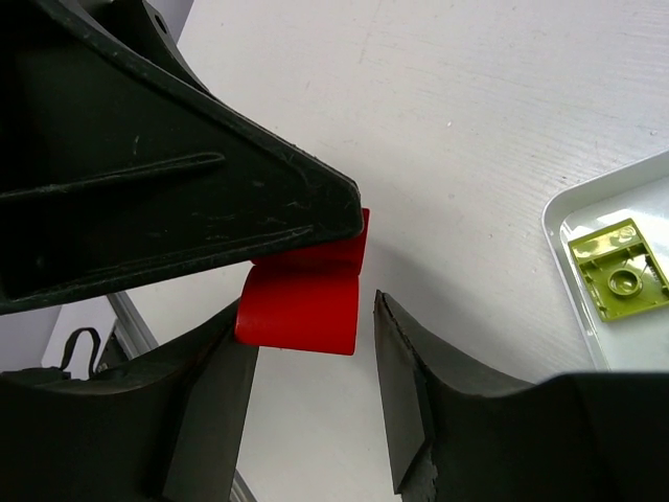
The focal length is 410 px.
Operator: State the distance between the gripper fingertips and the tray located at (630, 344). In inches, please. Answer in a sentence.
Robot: The gap between the jaw tips and the tray located at (630, 344) is about 6.7 inches.
